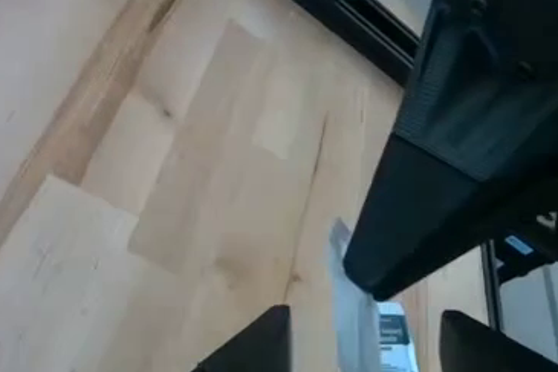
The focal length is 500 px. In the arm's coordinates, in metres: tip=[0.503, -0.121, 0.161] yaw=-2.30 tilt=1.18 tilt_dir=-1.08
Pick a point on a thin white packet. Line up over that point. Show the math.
Thin white packet: at (355, 306)
Going straight down, the gripper lands at: (364, 334)
Gap right in the picture ≈ -0.002 m
Gap up in the picture ≈ 0.006 m
Picture right, in the arm's axes = (cos(yaw), sin(yaw)) = (cos(-2.30), sin(-2.30)) = (-0.666, -0.746)
Picture up, in the arm's axes = (-sin(yaw), cos(yaw)) = (0.746, -0.666)
Move = gap right × picture right + gap up × picture up = -0.002 × (-0.666, -0.746) + 0.006 × (0.746, -0.666) = (0.006, -0.003) m
Target = tip + move = (0.503, -0.121) + (0.006, -0.003) = (0.509, -0.124) m
Distance to move = √(0.006² + (-0.003)²) = 0.007 m
Lined up before moving (within 0.02 m)? 0.007 < 0.02, so yes
